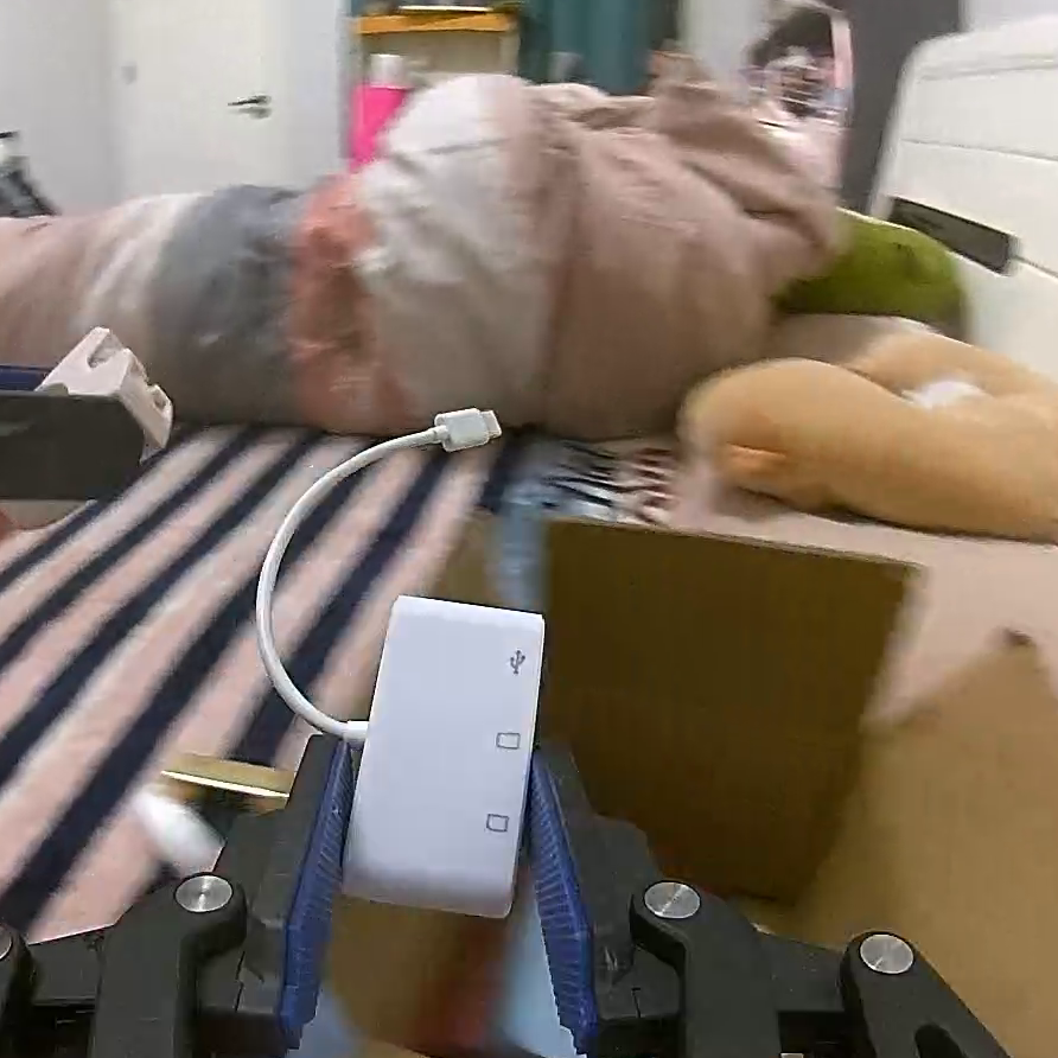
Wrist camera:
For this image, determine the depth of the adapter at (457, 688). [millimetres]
I'd estimate 114 millimetres.
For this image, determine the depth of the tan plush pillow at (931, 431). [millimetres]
I'd estimate 387 millimetres.
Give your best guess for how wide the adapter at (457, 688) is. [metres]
Roughly 0.025 metres.
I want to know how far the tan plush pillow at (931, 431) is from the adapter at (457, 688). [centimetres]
Somewhere around 43.9 centimetres.
